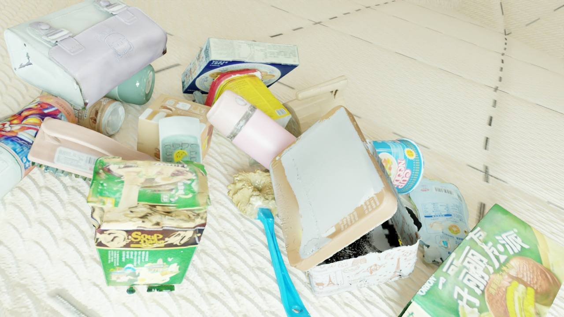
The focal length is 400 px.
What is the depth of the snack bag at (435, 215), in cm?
63.2
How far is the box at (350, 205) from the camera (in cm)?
48.2
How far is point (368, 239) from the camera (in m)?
0.549
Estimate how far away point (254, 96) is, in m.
0.663
